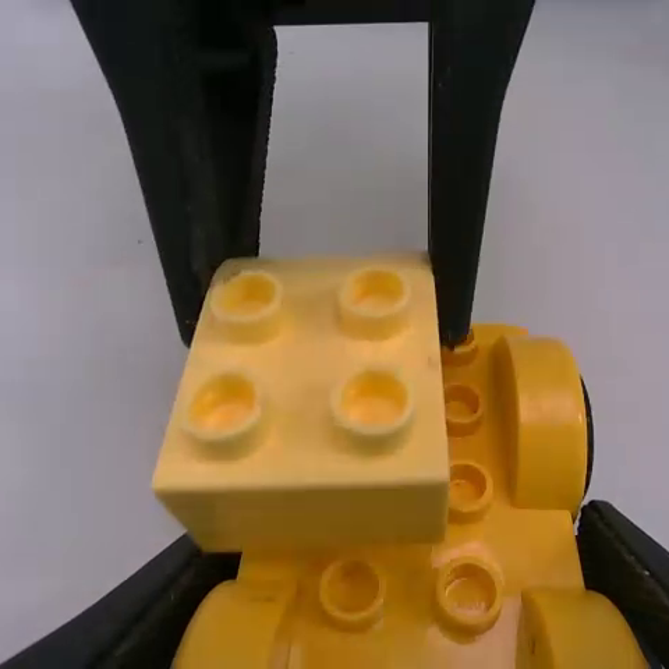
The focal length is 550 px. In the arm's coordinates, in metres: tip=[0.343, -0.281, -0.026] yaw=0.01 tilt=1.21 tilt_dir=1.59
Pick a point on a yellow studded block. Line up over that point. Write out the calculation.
Yellow studded block: at (305, 438)
Going straight down, the gripper lands at: (409, 537)
Gap right in the picture ≈ -0.010 m
Gap up in the picture ≈ -0.005 m (as if seen from straight overhead; perspective puts the point's pixel above the landing spot)
Picture right, in the arm's axes = (cos(yaw), sin(yaw)) = (cos(0.01), sin(0.01)) = (1.000, 0.010)
Picture up, in the arm's axes = (-sin(yaw), cos(yaw)) = (-0.010, 1.000)
Move = gap right * picture right + gap up * picture up = -0.010 * (1.000, 0.010) + (-0.005) * (-0.010, 1.000) = (-0.010, -0.005) m
Goal = tip + move = (0.343, -0.281) + (-0.010, -0.005) = (0.333, -0.286) m
Distance to move = sqrt((-0.010)^2 + (-0.005)^2) = 0.011 m
Lined up to begin with (within 0.02 m)? 0.011 < 0.02, so yes
